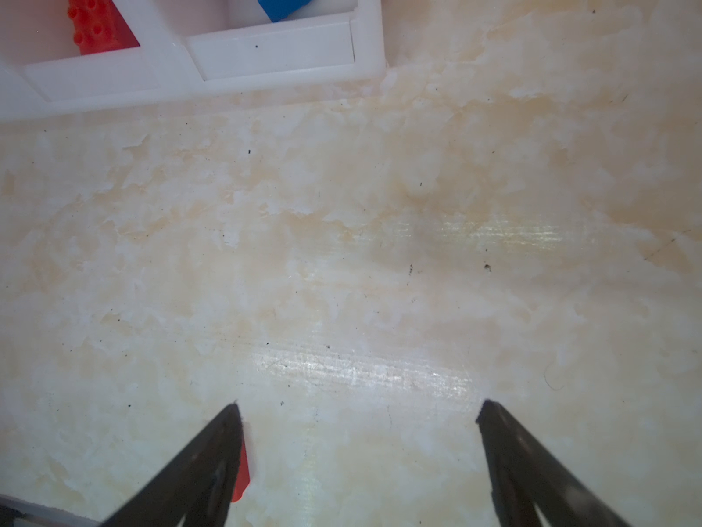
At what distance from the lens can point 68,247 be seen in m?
0.252

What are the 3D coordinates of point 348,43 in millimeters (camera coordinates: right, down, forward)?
(-1, -104, 146)

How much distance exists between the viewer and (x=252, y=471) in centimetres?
22.8

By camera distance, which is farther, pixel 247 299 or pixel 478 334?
pixel 247 299

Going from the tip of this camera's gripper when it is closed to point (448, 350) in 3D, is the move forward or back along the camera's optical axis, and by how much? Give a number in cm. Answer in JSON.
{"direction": "forward", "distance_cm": 9.0}

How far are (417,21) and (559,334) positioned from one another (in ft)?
0.632

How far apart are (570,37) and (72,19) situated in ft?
1.023

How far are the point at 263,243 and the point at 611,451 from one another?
24.3cm

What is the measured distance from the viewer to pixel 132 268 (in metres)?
0.239

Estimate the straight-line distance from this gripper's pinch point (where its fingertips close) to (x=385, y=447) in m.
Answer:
0.127

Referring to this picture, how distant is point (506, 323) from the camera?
176 millimetres

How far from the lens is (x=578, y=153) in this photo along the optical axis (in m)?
0.158

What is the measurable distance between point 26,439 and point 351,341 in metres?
0.321

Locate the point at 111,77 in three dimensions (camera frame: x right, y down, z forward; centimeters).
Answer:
(-14.5, -10.6, 18.0)

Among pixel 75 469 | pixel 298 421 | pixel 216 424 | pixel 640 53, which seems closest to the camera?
pixel 216 424

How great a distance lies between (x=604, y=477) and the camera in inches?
6.75

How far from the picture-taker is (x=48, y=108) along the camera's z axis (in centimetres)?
20.2

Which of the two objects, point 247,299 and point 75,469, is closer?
point 247,299

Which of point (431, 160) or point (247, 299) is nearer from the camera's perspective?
point (431, 160)

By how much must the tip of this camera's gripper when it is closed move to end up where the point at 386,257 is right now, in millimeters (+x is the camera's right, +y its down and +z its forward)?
(21, -51, 94)

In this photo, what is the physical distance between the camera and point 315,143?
194 mm

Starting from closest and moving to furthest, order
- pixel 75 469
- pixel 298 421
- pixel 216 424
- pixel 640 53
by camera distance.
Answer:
1. pixel 216 424
2. pixel 640 53
3. pixel 298 421
4. pixel 75 469

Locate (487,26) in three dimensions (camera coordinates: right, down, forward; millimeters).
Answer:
(79, -128, 163)

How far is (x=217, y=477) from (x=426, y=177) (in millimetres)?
164

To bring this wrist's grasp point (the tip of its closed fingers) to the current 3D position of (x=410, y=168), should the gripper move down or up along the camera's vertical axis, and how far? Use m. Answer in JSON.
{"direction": "up", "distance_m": 0.103}

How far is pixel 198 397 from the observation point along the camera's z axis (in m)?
0.235

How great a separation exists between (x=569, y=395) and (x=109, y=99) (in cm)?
33.2
